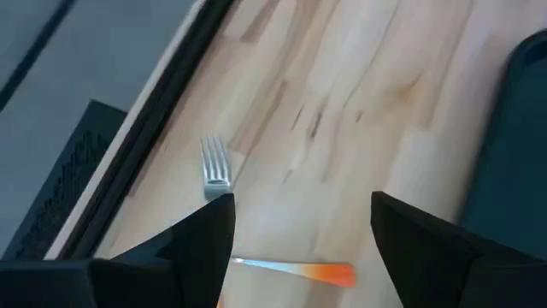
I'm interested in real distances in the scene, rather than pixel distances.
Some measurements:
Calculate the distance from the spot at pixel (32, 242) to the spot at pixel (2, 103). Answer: 121.4 centimeters
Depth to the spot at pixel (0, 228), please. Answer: 115.5 centimeters
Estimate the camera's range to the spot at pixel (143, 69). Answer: 128.0 centimeters
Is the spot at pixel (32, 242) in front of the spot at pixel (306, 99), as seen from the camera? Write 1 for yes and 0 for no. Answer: 0
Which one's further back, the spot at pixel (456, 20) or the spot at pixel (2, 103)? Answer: the spot at pixel (2, 103)
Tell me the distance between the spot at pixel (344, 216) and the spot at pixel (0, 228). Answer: 153.9 centimeters
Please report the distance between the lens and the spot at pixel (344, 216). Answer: 25.1 centimeters
